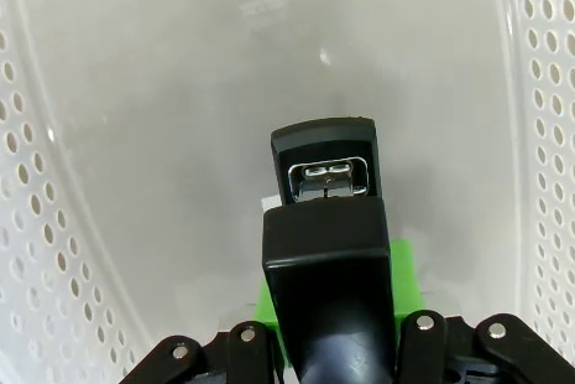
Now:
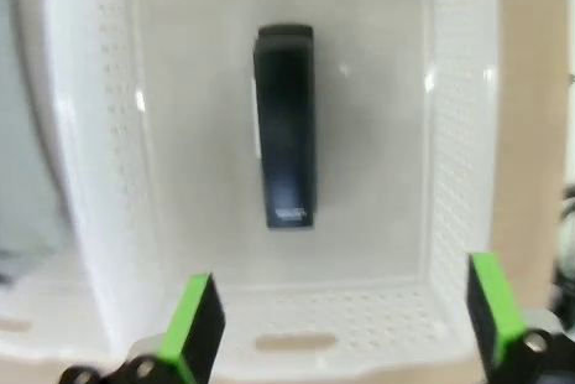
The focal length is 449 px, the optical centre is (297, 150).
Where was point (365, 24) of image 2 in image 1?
[421, 79]
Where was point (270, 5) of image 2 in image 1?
[267, 76]
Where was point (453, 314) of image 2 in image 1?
out of view
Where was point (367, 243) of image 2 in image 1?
hidden
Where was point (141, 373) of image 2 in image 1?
on the gripper
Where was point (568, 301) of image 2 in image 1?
out of view
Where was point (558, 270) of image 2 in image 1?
out of view
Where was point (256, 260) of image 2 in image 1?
out of view
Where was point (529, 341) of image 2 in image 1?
on the gripper
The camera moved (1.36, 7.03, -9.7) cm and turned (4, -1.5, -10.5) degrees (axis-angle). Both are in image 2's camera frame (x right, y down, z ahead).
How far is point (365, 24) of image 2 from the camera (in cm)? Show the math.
Match in image 1: (421, 79)
Lens distortion: small
With the camera's turn undone = (421, 79) rotated by (-4, 1.5, 10.5) degrees = (441, 135)
Parallax in y = 135 - 24 = 111 px
Pixels from centre = 135 - 150 = -15 px
Depth = (focal length * move down - pixels from centre * move ahead) / parallax = (449 * 7.03 - (-15) * (-9.7)) / 111 = (3156.47 - 145.5) / 111 = 3010.97 / 111 = 27.1 cm
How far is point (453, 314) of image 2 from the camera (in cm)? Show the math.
Match in image 1: out of view, so can't triangulate
Depth by eye ~ 25.6 cm
